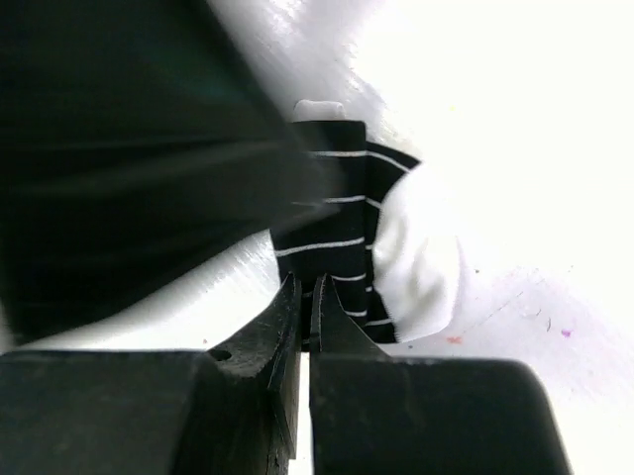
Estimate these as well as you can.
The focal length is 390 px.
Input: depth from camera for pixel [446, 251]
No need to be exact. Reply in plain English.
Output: Pixel [446, 251] lies at roughly 15 centimeters from the camera.
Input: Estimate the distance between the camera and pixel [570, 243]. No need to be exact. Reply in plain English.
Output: The image puts pixel [570, 243] at a depth of 14 centimeters.
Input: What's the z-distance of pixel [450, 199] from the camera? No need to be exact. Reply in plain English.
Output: The camera sees pixel [450, 199] at a depth of 15 centimeters.
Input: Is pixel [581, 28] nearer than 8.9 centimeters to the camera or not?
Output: No
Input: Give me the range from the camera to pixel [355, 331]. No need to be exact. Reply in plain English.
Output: The z-distance from the camera to pixel [355, 331] is 9 centimeters.
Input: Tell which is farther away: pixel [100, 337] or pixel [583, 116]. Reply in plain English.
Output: Of pixel [100, 337] and pixel [583, 116], the one with the larger depth is pixel [100, 337].
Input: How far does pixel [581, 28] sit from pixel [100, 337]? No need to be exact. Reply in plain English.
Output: Taking depth into account, pixel [100, 337] and pixel [581, 28] are 26 centimeters apart.
